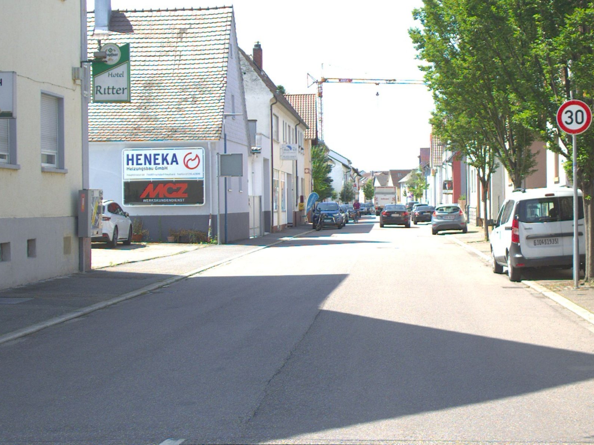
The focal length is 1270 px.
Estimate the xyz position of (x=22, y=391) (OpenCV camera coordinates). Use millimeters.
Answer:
(-2360, 1443, 10915)

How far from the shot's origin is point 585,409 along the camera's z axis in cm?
955

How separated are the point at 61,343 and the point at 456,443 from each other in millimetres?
7422

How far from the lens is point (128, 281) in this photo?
81.9 feet

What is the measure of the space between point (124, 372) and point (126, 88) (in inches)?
675

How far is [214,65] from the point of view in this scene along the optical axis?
49.3 m

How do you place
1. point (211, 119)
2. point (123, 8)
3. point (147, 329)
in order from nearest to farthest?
point (147, 329), point (211, 119), point (123, 8)

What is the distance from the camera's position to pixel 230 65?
4912 centimetres

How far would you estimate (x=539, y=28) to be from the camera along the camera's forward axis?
23329 millimetres

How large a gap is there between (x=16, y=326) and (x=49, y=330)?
417mm

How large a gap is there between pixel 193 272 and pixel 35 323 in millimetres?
11728

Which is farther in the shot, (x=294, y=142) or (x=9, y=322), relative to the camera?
(x=294, y=142)

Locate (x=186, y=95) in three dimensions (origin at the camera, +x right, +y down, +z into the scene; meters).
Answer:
(-4.23, -4.84, 48.60)

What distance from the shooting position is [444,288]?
22.8 m

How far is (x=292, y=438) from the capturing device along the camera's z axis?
836cm

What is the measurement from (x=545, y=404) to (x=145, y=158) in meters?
38.3

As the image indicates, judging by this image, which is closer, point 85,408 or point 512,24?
point 85,408

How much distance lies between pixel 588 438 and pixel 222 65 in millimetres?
41738

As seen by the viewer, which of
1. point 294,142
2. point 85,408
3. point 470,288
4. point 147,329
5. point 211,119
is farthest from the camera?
point 294,142

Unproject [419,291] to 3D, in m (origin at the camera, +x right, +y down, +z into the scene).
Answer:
(2.10, 1.17, 21.84)

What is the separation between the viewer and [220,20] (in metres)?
50.7

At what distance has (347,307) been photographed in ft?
61.2

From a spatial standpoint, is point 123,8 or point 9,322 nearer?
point 9,322
